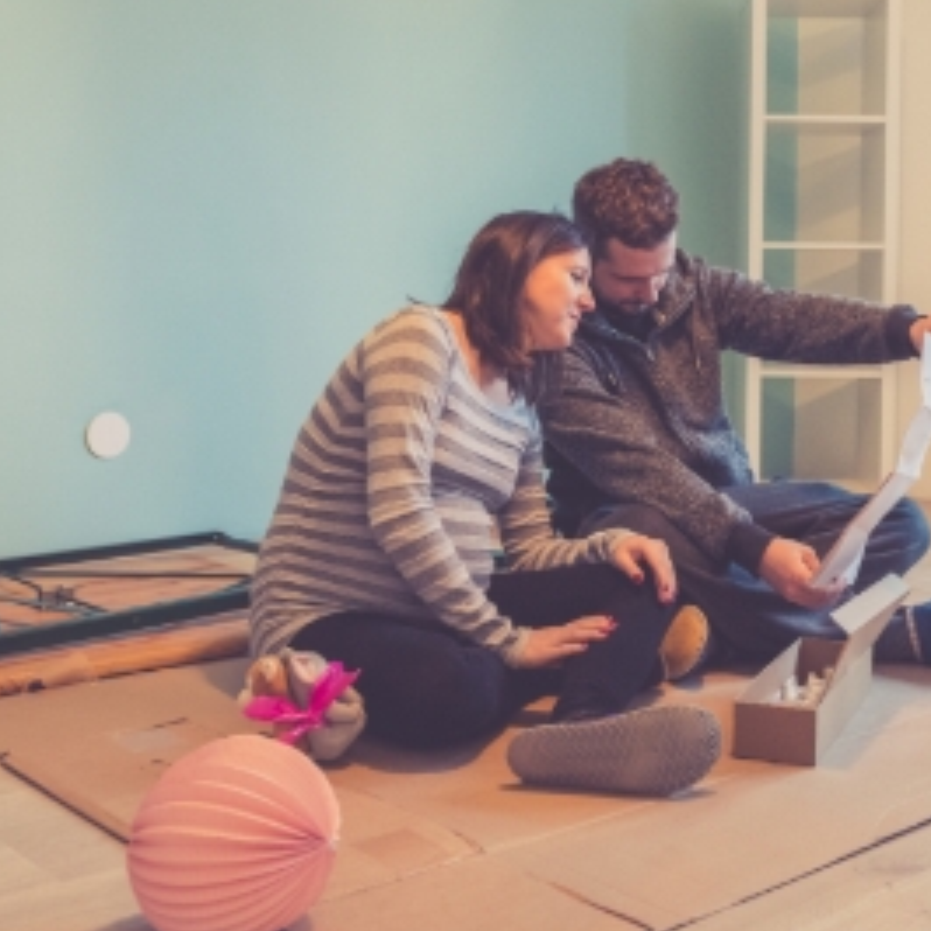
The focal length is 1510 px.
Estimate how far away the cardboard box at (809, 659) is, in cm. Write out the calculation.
Edge pixels: (897, 575), (753, 760)
Real size ≈ 28.6 cm
Size in pixels = sqrt((897 - 753)^2 + (760 - 575)^2) = 234 px
Distance = focal length * real size / size in pixels = 1510 * 28.6 / 234 = 184.6 cm
